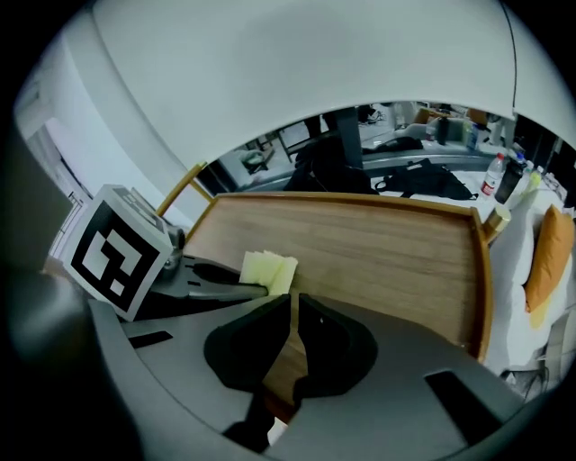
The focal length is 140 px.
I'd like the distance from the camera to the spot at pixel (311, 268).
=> 171 millimetres
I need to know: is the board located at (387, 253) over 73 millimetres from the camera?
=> yes
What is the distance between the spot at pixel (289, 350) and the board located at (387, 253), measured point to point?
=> 158 millimetres
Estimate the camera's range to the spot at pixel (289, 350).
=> 122 millimetres
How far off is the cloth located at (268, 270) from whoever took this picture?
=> 165 millimetres
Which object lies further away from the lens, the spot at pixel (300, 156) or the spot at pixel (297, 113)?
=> the spot at pixel (300, 156)
